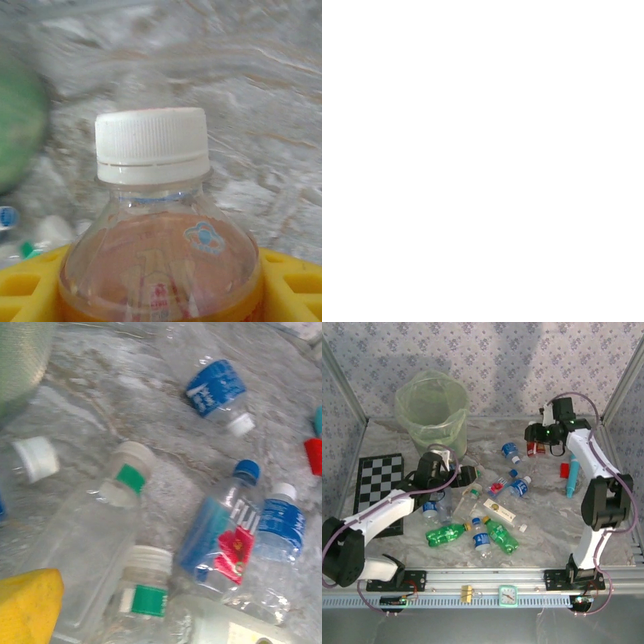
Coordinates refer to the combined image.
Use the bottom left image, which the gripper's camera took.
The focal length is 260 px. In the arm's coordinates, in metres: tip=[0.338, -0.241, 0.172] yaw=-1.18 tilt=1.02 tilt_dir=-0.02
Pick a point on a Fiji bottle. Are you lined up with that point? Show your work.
Fiji bottle: at (222, 530)
Where the gripper would land if it went straight down: (108, 593)
Offset right in the image ~ 0.098 m
Offset up in the image ~ 0.057 m
Image right, in the arm's axes = (cos(yaw), sin(yaw)) = (cos(-1.18), sin(-1.18)) = (0.381, -0.925)
Image up, in the arm's axes = (-sin(yaw), cos(yaw)) = (0.925, 0.381)
Move = offset right * image right + offset up * image up = 0.098 * (0.381, -0.925) + 0.057 * (0.925, 0.381) = (0.090, -0.069) m
Target = tip + move = (0.338, -0.241) + (0.090, -0.069) = (0.428, -0.310) m
Length of the move = sqrt(0.090**2 + (-0.069)**2) = 0.113 m
Lined up (within 0.02 m)? 0.113 >= 0.02, so no
